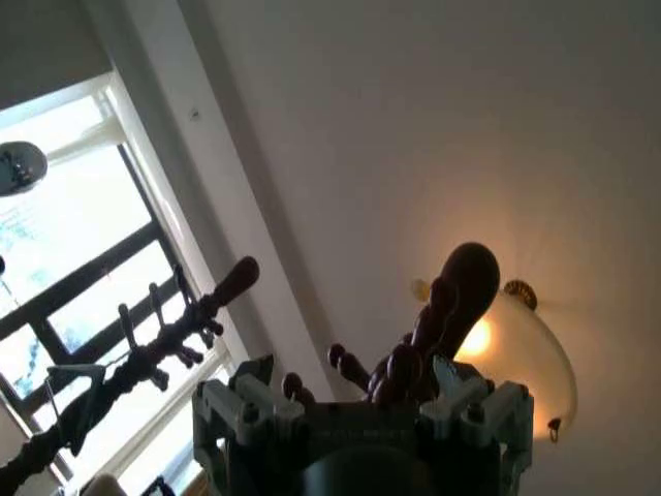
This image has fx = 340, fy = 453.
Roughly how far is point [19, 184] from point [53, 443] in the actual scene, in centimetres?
91.0 centimetres
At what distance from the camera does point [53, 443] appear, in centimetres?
91.5 centimetres
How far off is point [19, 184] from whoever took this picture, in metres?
1.362 metres
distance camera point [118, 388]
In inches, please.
39.9 inches
